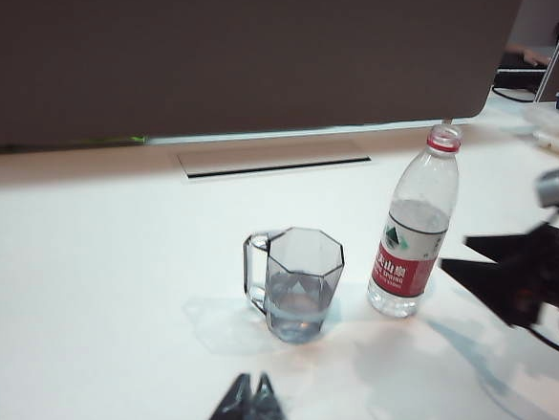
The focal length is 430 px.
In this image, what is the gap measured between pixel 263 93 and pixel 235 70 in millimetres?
75

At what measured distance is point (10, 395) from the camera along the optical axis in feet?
1.292

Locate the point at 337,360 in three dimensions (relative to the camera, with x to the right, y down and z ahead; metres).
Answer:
(0.062, 0.159, 0.456)

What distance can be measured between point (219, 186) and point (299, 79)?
296mm

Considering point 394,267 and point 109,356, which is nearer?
point 109,356

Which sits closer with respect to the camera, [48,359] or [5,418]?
[5,418]

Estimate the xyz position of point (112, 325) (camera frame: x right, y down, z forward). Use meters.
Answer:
(-0.178, 0.124, 0.471)

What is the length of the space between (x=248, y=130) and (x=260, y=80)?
0.351 feet

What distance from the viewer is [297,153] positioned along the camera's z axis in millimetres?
891

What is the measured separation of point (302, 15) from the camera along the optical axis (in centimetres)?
80.4

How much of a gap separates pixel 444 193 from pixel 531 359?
219mm

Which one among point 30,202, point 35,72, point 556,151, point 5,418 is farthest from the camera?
point 556,151

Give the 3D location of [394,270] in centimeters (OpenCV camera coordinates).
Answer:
(13.0, 6.8, 48.5)

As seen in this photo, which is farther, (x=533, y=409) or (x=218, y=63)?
(x=218, y=63)

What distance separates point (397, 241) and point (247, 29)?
0.510m

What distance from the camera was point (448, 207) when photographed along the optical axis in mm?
451

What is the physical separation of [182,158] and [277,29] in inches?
11.61

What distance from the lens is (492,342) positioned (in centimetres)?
49.5

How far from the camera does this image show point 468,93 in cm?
107.3

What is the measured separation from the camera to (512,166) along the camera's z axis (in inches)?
36.84

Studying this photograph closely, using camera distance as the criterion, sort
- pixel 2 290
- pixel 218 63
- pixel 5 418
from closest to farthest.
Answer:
pixel 5 418 → pixel 2 290 → pixel 218 63

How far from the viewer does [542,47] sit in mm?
1559

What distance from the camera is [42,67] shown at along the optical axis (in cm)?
71.0
